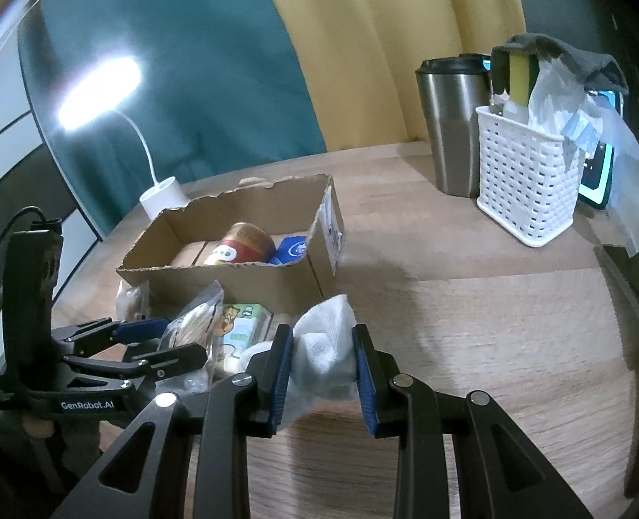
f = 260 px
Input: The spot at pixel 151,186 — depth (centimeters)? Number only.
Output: 63.7
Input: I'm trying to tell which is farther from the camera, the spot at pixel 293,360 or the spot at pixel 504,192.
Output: spot at pixel 504,192
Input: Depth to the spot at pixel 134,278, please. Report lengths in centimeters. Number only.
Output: 23.2
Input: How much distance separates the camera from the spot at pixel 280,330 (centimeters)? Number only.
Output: 11.2
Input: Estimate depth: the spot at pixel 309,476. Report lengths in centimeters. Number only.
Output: 12.1
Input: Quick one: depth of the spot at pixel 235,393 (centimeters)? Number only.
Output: 6.9
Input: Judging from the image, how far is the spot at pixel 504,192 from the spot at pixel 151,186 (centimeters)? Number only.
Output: 82.4
